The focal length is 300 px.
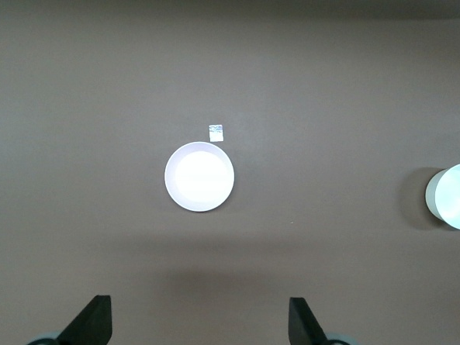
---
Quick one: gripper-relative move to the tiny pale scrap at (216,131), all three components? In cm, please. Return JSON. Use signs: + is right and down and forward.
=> {"right_cm": 0.3, "down_cm": -13.4, "forward_cm": 40.4}
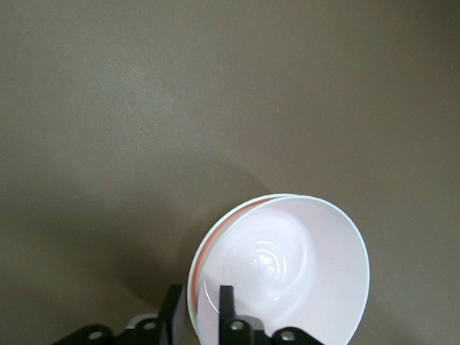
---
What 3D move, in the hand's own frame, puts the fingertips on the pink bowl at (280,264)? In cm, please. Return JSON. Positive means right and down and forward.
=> {"right_cm": 5.3, "down_cm": -0.3, "forward_cm": 5.3}
